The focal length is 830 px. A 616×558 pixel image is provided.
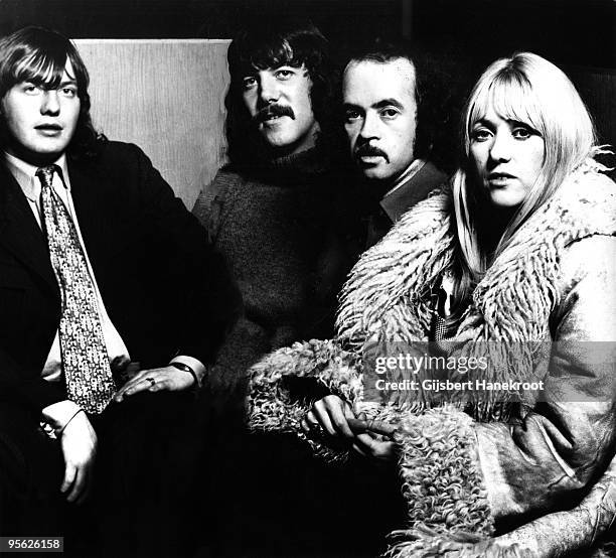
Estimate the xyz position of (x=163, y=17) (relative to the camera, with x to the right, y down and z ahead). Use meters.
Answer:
(-0.34, -0.61, 1.95)

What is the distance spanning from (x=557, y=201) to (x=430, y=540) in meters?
0.77

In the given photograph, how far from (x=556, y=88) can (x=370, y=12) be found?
0.45m

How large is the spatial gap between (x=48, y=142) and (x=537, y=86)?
1112 mm

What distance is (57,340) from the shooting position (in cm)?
190

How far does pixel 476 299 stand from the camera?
71.3 inches

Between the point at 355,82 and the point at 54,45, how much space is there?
71 centimetres

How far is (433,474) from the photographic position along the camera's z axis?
1.76 m

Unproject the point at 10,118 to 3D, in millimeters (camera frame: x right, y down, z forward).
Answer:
(-689, -372, 1919)

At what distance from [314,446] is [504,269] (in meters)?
0.58

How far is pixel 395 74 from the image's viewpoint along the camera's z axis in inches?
73.9

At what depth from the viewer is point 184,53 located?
1.94 metres

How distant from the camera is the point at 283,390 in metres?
1.89

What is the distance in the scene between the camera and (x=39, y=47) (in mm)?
1928

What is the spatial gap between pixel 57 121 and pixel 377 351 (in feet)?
2.98

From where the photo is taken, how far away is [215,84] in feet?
6.36

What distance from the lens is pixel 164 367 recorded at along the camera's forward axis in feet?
6.32

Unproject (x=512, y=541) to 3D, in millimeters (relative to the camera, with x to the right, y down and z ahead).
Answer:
(430, 551, 1741)
